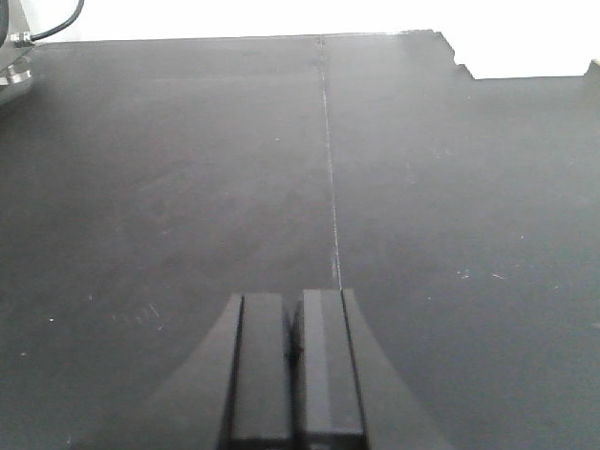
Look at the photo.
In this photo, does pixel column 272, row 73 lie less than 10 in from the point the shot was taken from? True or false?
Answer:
False.
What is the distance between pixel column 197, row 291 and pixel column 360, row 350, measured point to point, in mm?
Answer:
232 mm.
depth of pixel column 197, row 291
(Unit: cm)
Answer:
30.9 cm.
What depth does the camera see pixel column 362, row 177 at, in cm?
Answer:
40.9 cm.
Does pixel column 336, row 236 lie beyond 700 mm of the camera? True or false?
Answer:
False.
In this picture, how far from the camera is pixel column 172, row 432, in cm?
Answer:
6.8 cm.
